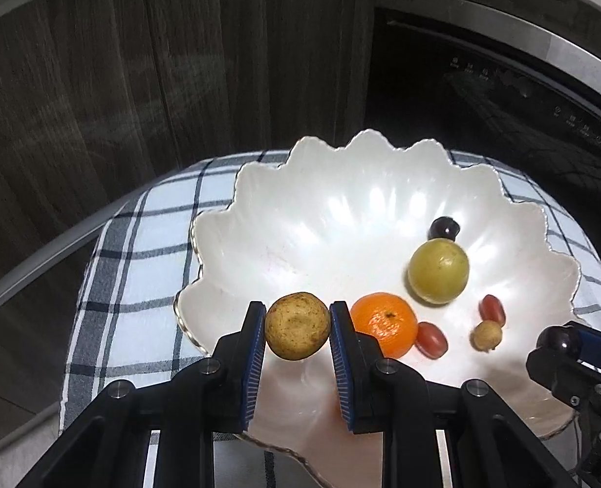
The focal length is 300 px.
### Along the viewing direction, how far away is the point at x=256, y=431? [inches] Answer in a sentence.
From the viewpoint of this photo, the point at x=256, y=431 is 4.4 in away.

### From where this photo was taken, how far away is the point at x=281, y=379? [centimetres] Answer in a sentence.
From the viewpoint of this photo, the point at x=281, y=379 is 16.9 cm away.

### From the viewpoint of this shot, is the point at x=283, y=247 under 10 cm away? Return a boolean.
False

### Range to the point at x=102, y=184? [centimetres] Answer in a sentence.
The point at x=102, y=184 sits 33.9 cm from the camera.

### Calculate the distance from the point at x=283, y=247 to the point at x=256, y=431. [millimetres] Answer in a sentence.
The direct distance between the point at x=283, y=247 and the point at x=256, y=431 works out to 150 mm.

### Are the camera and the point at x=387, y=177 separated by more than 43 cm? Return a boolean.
False

